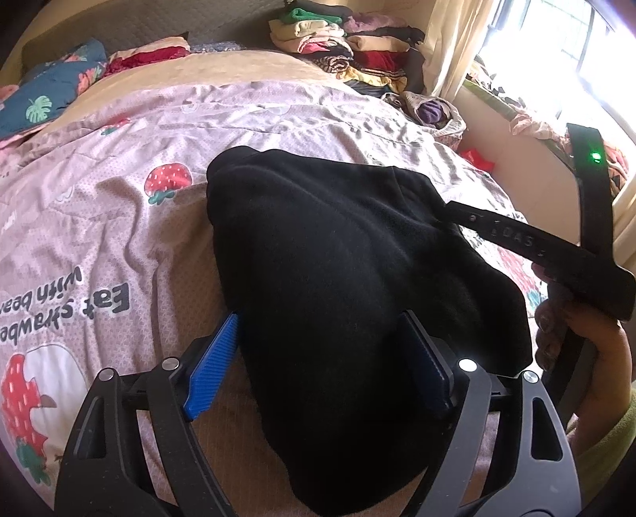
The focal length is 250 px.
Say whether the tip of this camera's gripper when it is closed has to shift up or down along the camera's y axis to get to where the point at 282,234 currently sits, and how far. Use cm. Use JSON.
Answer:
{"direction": "up", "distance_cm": 4.5}

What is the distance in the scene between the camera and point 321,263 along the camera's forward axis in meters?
0.123

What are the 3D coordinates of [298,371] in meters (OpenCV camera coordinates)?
(-0.008, 0.049, 0.093)

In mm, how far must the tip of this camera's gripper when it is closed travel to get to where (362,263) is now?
39

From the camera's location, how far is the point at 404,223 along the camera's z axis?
0.168 metres

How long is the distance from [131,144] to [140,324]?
0.918ft

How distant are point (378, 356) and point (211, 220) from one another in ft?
0.462

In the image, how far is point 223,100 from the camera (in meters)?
0.381

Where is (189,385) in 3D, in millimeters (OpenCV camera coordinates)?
(-41, 42, 62)

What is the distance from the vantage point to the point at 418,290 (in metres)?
0.133

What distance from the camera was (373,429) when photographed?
0.266ft

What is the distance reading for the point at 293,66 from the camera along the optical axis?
31.06 inches

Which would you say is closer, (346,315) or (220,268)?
(346,315)

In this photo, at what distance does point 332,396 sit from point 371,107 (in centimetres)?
59.9

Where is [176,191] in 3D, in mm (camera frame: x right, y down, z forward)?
(-141, -62, 212)

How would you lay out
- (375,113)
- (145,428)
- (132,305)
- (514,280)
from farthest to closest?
(375,113), (514,280), (132,305), (145,428)

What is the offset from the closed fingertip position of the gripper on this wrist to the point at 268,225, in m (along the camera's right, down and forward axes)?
(-0.026, -0.050, 0.002)

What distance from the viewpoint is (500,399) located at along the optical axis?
53mm

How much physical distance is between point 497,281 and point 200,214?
9.37 inches

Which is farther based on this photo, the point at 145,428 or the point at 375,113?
the point at 375,113

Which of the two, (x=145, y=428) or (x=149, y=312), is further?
(x=149, y=312)

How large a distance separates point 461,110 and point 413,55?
51.6cm

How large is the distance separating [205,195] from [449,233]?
21.4 centimetres

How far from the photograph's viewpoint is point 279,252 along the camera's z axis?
123 mm

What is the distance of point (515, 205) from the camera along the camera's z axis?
45.13 inches

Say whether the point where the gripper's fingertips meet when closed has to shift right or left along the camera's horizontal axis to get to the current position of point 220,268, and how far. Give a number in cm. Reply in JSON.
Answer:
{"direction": "left", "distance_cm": 5.8}

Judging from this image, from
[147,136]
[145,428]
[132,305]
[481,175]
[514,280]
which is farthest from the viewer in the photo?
[481,175]
